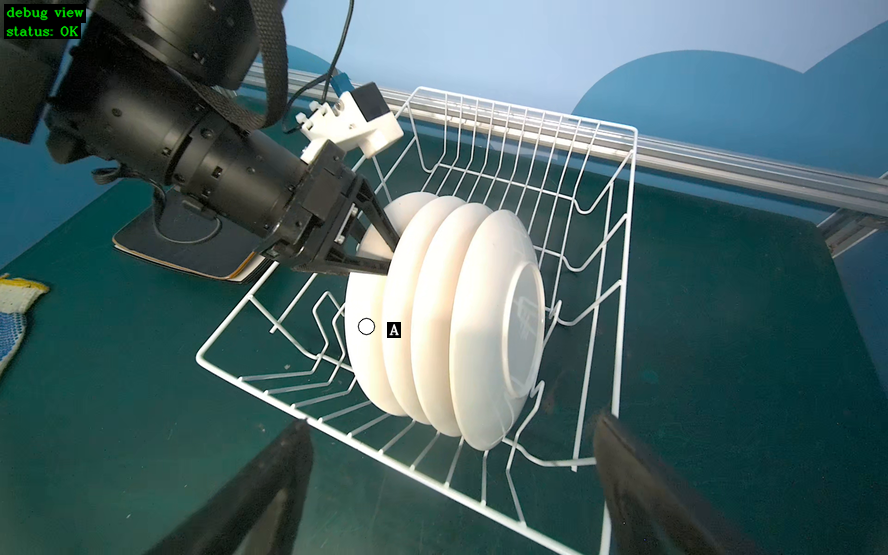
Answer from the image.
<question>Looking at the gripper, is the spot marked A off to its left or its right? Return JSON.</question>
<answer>{"estimate": "left"}</answer>
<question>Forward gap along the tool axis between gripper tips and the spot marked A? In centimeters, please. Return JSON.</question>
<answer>{"estimate_cm": 11.7}</answer>
